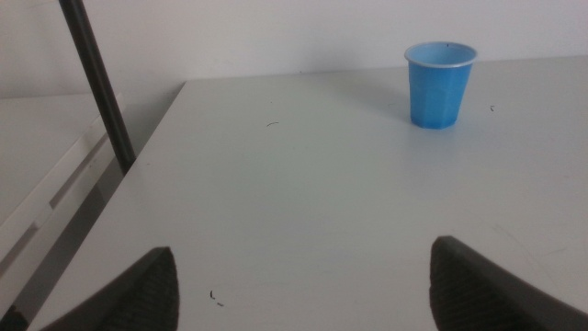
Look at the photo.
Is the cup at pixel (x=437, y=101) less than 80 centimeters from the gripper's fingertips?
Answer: yes
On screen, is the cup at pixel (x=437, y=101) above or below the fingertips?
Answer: above
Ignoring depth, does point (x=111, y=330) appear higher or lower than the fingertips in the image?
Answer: lower
